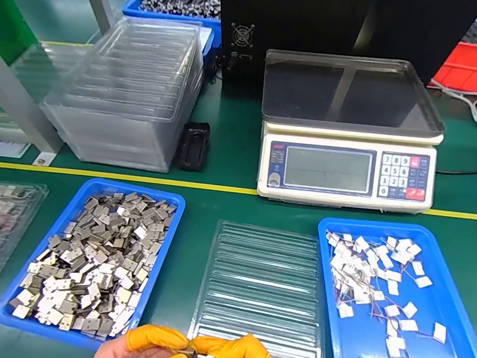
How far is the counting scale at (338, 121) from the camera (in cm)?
45.5
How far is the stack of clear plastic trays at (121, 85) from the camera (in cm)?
48.8
